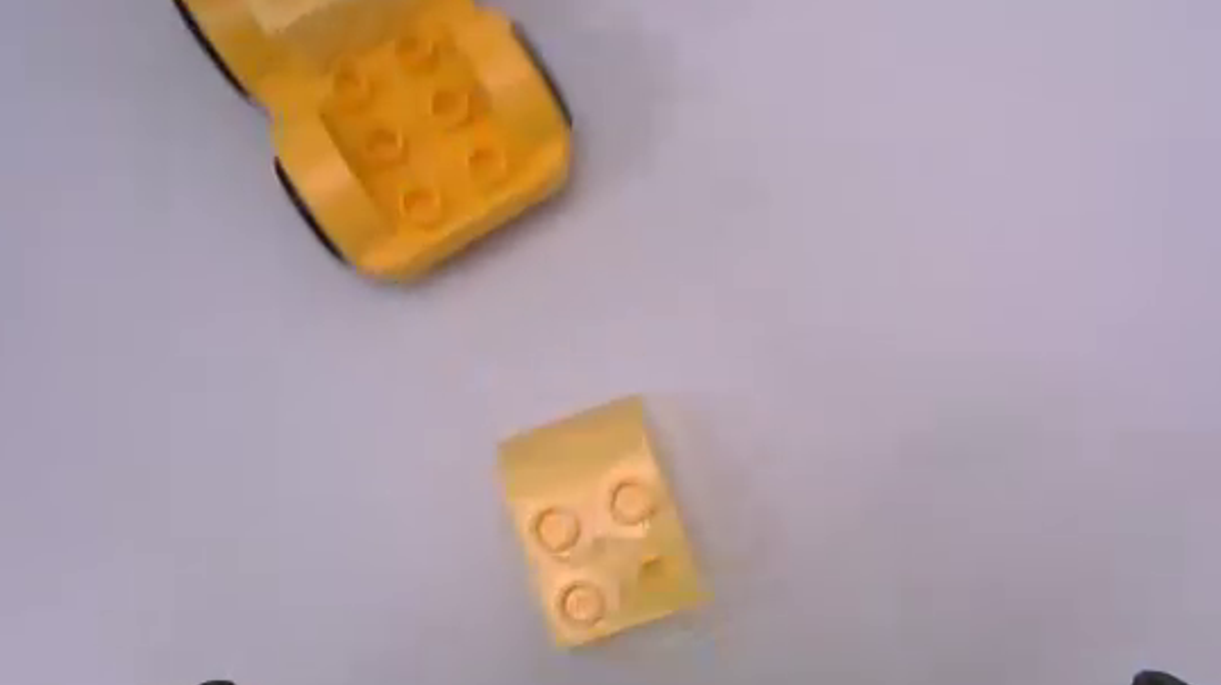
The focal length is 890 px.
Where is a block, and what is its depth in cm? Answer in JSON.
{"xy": [604, 522], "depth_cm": 17.0}
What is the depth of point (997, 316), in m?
0.20
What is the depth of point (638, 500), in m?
0.17
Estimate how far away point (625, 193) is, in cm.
20.7
